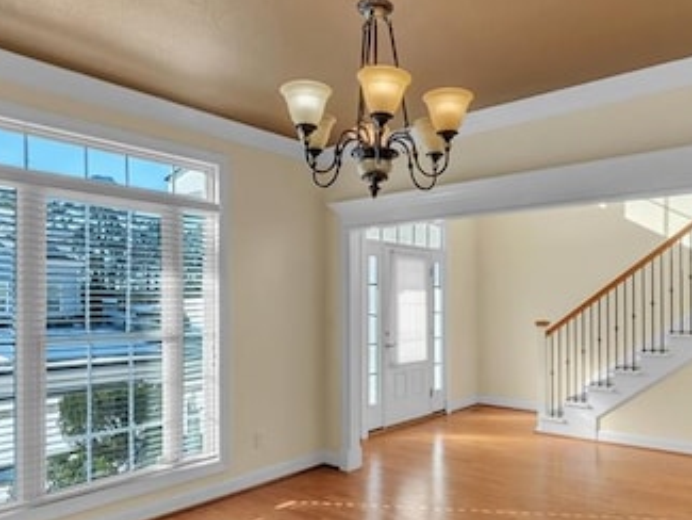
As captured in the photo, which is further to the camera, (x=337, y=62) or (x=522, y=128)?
(x=522, y=128)

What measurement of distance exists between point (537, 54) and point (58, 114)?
271cm

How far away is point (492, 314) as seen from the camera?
24.9ft

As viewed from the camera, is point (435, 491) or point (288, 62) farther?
point (435, 491)

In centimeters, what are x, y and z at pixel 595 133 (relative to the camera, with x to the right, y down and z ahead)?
(154, -77, 352)

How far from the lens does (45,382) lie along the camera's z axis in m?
3.31

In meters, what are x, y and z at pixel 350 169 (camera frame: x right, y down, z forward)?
(0.05, -0.75, 4.93)

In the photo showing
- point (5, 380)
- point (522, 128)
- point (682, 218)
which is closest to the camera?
point (5, 380)

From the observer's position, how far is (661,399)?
5.33 m

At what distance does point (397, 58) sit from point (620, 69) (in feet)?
4.35

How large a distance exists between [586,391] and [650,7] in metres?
4.28

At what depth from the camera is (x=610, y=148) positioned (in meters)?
3.44

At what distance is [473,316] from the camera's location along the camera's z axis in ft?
25.1

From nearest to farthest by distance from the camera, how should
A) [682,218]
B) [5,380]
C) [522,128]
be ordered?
[5,380] → [522,128] → [682,218]

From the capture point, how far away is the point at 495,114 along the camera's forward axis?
13.0ft

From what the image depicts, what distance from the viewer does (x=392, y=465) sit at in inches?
192

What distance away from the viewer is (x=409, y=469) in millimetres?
4730

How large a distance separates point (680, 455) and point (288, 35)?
4964mm

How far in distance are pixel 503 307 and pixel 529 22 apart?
5.17 metres

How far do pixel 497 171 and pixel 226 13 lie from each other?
204cm

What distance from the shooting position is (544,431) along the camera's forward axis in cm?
593

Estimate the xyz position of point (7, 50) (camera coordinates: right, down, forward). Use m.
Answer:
(-1.77, -1.09, 3.23)
